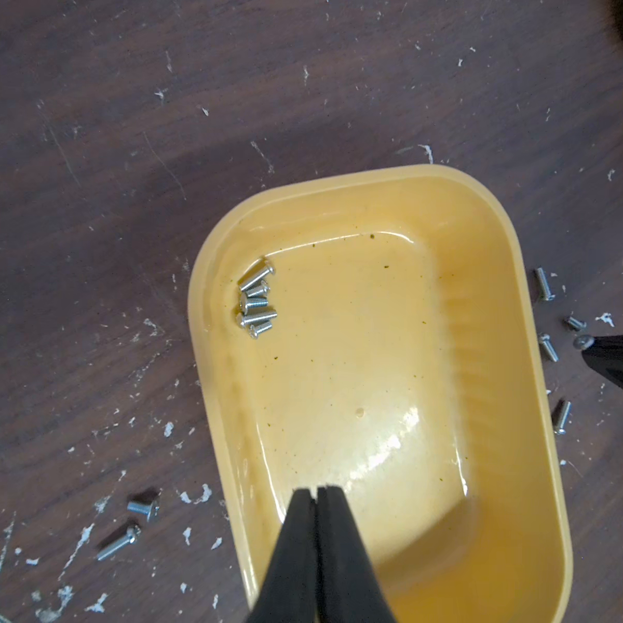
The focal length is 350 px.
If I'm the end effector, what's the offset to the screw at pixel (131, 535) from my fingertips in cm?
left by 9.9, down by 10.5, forward by 5.7
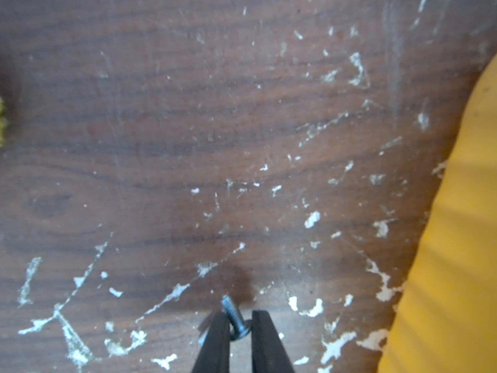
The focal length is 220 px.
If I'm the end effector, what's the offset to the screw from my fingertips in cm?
right by 0.2, down by 0.1, back by 0.0
